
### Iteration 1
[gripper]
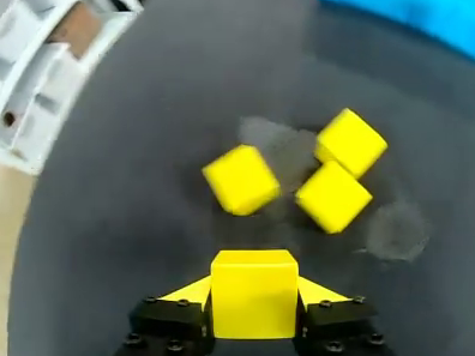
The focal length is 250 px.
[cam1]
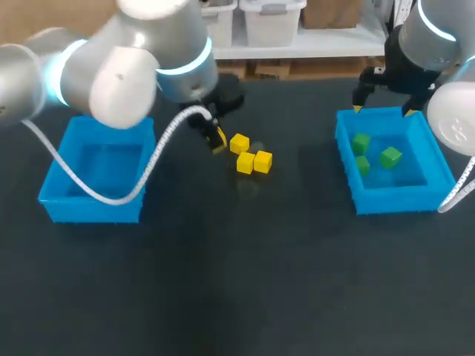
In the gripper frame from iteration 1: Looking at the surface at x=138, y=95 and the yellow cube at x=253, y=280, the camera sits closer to the yellow cube at x=253, y=280.
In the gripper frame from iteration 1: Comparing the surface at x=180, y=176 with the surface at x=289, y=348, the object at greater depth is the surface at x=180, y=176.

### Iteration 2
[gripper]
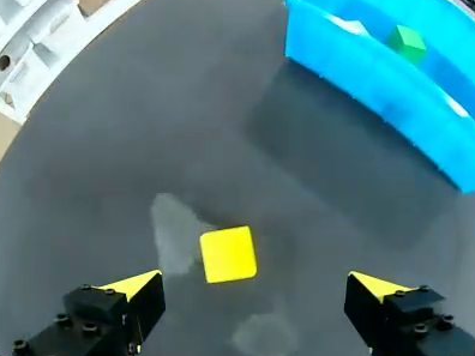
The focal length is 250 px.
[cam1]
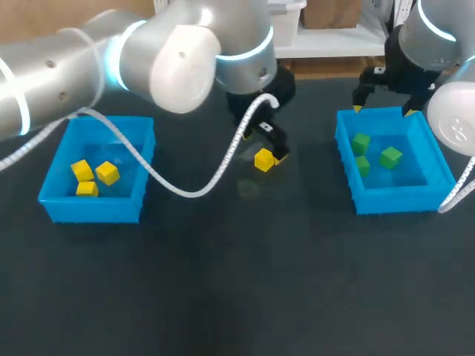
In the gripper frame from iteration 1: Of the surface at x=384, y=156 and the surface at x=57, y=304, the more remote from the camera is the surface at x=57, y=304.
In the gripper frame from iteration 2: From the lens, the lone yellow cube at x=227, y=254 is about 149 millimetres away.
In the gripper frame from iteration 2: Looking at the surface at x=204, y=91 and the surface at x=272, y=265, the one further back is the surface at x=204, y=91.
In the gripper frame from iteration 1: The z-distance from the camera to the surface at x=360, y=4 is 185 millimetres.
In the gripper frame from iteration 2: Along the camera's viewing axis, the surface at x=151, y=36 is 238 millimetres out.
